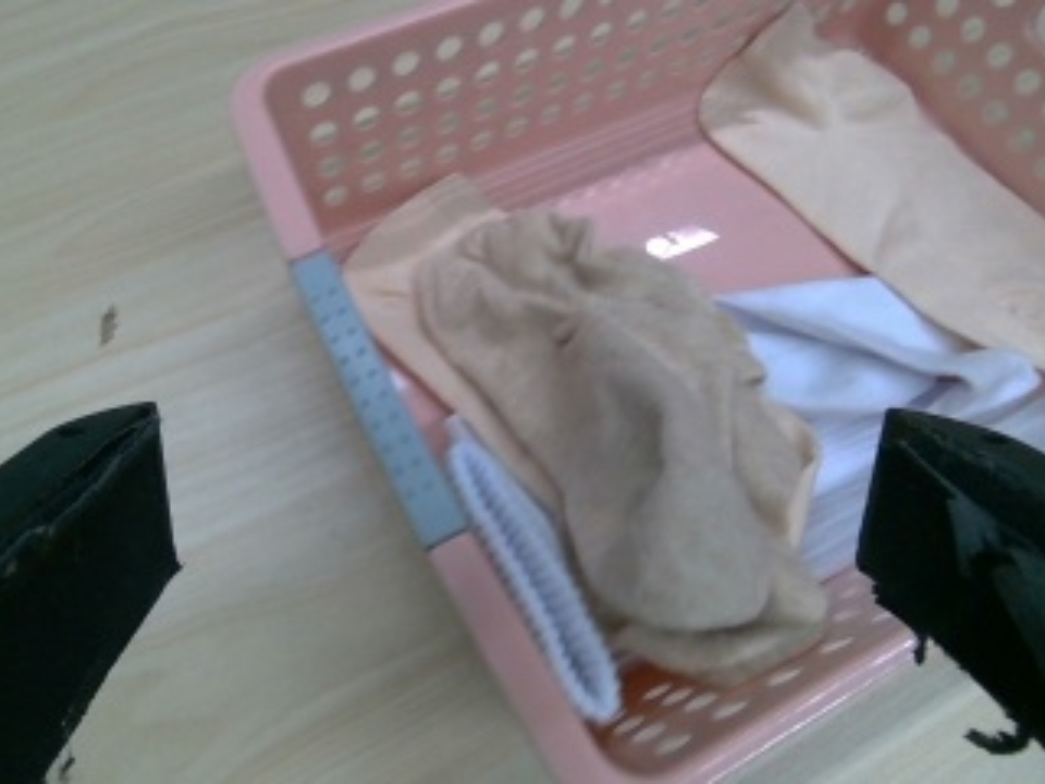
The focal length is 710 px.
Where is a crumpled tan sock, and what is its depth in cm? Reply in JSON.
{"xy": [631, 432], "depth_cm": 20.4}
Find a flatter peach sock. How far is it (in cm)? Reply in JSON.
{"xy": [899, 197], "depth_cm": 28.7}
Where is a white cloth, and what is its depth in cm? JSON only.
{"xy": [886, 357], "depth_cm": 22.9}
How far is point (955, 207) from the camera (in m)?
0.28
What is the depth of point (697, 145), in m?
0.30
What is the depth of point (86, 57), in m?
0.31
